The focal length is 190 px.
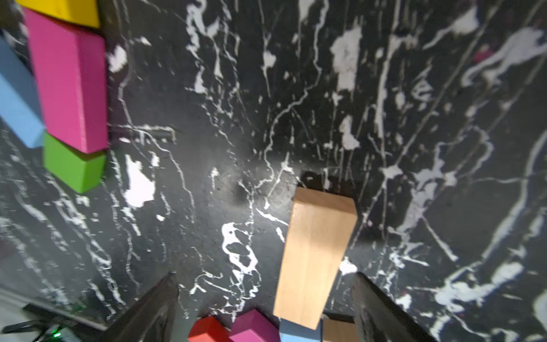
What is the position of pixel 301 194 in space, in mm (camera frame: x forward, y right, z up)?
(95, 18, -10)

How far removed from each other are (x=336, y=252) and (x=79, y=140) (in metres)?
0.154

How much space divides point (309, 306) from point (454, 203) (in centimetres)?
9.2

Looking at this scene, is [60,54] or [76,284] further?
[76,284]

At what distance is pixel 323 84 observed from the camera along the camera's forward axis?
0.081 meters

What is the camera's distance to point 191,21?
3.30 inches

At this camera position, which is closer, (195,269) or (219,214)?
(219,214)

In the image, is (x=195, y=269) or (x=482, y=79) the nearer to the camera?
(x=482, y=79)

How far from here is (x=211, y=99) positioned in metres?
0.096

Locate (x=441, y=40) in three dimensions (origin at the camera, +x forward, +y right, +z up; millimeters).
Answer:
(66, 61, 43)

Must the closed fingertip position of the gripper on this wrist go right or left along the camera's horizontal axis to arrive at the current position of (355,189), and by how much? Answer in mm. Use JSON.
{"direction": "right", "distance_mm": 44}

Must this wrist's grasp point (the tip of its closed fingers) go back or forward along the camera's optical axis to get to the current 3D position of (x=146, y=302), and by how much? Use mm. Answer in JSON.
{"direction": "back", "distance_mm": 26}

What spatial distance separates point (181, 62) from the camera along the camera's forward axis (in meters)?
0.092

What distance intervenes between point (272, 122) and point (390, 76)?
0.050 m

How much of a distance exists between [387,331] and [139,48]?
0.519 feet

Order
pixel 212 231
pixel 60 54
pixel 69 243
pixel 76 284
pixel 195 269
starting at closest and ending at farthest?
pixel 60 54, pixel 212 231, pixel 195 269, pixel 69 243, pixel 76 284

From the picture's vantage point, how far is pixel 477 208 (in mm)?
84

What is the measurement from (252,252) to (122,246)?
5.04 inches

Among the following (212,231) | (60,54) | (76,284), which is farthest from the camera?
(76,284)

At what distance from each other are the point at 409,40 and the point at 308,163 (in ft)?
0.188

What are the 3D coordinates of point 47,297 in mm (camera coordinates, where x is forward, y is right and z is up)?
(286, -327, -174)

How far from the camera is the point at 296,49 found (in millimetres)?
78

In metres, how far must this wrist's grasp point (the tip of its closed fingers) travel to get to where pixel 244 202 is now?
0.043

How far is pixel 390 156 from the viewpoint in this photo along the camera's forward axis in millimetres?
85

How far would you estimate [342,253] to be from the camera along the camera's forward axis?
9.5cm

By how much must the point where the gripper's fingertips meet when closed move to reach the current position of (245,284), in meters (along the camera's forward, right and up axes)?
(0.054, -0.016, -0.030)

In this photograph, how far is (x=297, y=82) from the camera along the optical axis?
3.26 inches
